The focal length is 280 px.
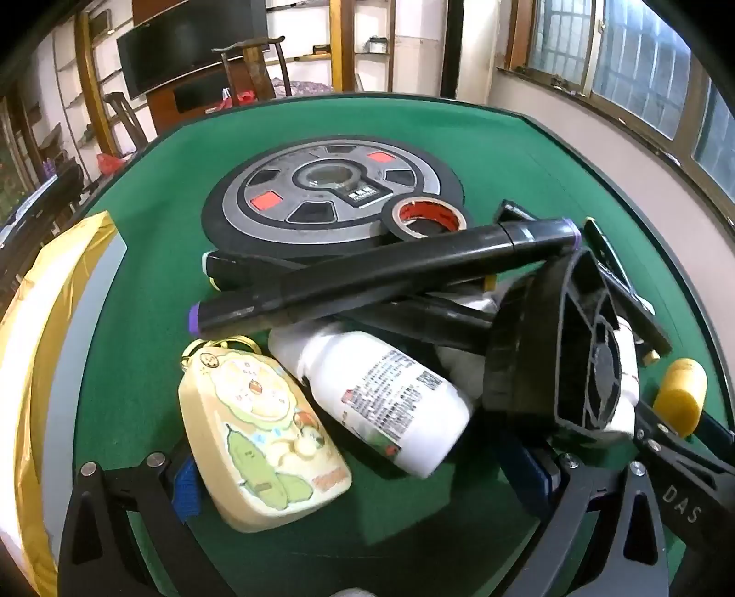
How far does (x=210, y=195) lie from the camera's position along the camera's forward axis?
0.226 meters

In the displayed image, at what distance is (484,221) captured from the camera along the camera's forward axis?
19.5 cm

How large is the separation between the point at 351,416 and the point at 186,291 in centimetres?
13.9

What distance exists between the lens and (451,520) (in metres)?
0.087

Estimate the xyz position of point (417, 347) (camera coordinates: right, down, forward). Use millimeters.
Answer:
(25, 14, 128)

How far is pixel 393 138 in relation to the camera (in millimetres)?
293

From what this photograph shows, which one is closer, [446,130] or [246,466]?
[246,466]

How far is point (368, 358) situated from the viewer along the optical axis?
9.1cm

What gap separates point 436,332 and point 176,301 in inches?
6.11

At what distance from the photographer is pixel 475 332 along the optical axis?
9.3 centimetres

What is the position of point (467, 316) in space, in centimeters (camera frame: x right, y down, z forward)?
(3.7, 0.0, 9.5)

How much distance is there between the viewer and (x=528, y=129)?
40.4 cm

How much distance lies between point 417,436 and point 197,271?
17.0 cm

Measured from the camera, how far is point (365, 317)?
10.3 cm

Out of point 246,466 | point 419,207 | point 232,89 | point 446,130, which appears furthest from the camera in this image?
point 232,89

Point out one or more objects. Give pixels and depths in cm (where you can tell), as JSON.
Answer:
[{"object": "white bottle", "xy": [386, 404], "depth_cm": 8.1}, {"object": "green bench", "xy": [152, 285], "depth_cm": 16.1}, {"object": "round dial panel", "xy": [322, 193], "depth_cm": 21.3}, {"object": "cream cartoon-printed tag", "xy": [264, 436], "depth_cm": 7.7}, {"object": "black fan housing", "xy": [561, 349]}]

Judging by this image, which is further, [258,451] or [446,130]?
[446,130]

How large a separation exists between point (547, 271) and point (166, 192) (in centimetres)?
35.7
